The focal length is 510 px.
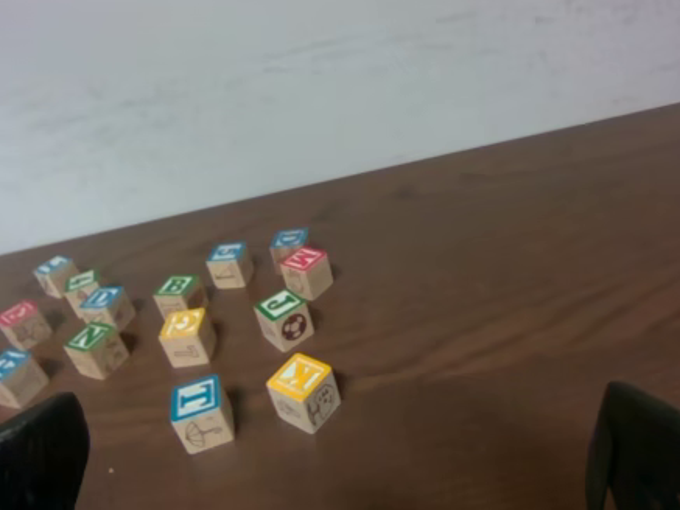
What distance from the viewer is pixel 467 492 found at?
0.830 ft

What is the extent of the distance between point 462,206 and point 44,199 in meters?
0.491

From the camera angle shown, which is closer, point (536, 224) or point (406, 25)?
point (536, 224)

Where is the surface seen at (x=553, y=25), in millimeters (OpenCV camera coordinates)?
(241, -260, 571)

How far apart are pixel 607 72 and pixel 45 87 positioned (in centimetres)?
64.5

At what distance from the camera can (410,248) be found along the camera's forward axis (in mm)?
457

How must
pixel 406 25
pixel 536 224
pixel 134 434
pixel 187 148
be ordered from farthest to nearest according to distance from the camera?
1. pixel 187 148
2. pixel 406 25
3. pixel 536 224
4. pixel 134 434

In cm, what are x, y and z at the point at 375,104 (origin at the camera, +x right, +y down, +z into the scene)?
(4.2, -17.6, 59.1)

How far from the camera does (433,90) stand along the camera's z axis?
0.590 metres

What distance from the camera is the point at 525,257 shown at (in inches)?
16.20

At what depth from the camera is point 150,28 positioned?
0.523m

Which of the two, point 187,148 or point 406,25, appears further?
point 187,148

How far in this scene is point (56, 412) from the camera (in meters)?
0.085

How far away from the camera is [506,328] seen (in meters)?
0.345

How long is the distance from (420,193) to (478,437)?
314mm

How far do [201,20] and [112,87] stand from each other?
4.87 inches

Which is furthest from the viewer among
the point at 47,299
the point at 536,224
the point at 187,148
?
the point at 187,148

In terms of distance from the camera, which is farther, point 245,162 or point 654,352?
point 245,162

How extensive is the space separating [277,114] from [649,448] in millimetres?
550

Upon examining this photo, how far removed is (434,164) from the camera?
606 mm

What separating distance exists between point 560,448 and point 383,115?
17.01 inches

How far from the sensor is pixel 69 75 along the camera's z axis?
1.758ft

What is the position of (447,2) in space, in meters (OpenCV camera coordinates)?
(0.116, -0.274, 0.546)
